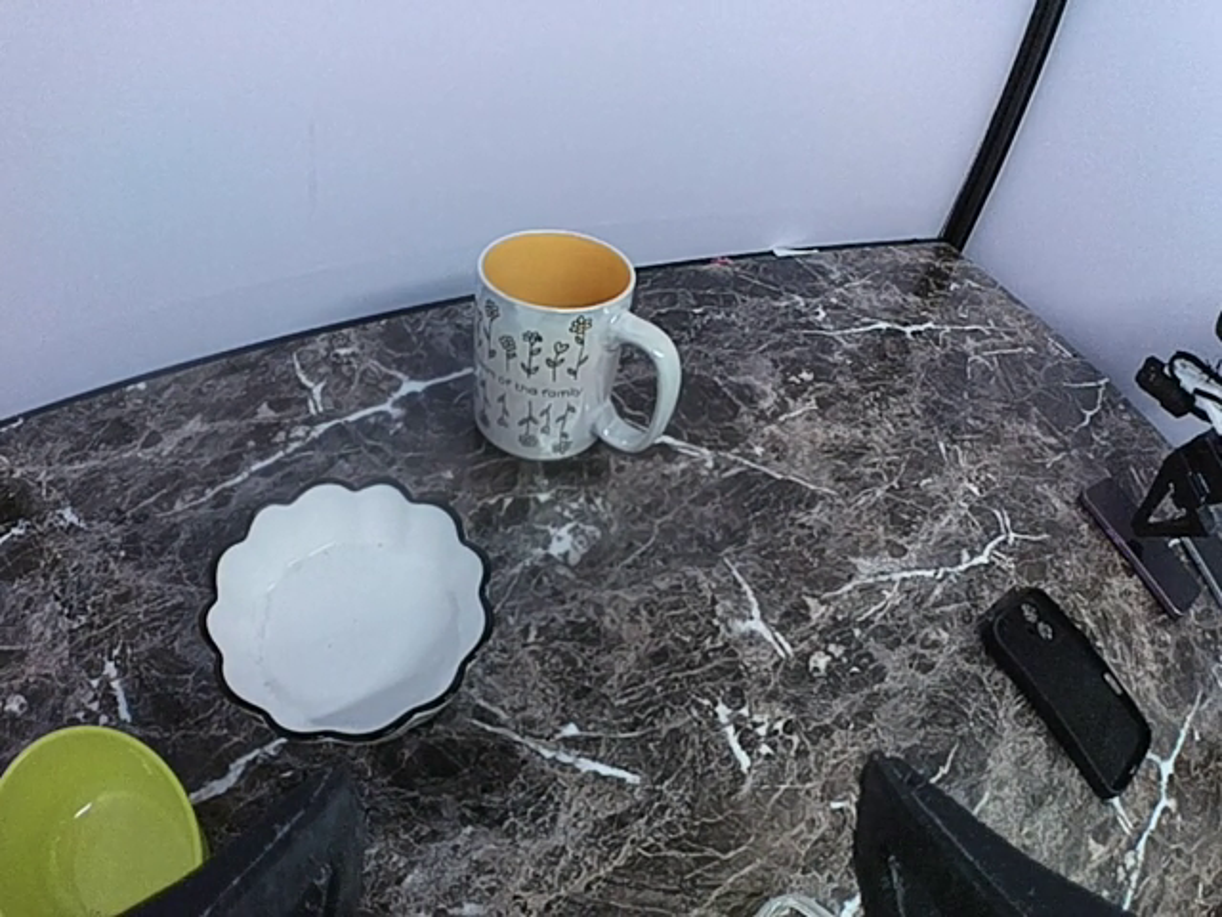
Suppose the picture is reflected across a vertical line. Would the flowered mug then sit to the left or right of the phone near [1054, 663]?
Right
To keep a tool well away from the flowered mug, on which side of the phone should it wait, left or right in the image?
Right
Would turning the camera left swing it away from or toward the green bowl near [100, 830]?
Toward
